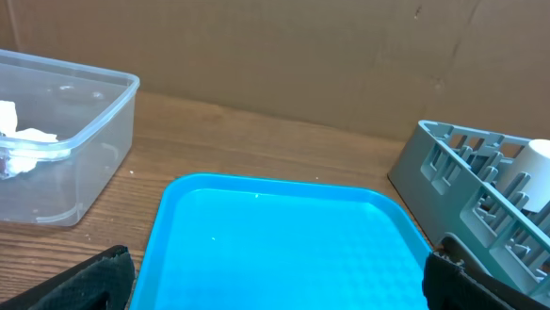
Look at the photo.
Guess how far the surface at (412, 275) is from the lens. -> Estimated at 12.7 in.
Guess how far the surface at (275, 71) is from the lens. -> Estimated at 22.8 in.
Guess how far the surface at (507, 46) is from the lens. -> Estimated at 21.8 in.
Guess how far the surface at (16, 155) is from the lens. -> Estimated at 8.9 in.
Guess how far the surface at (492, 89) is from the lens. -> Estimated at 23.4 in.
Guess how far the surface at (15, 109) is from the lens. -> Estimated at 15.6 in.
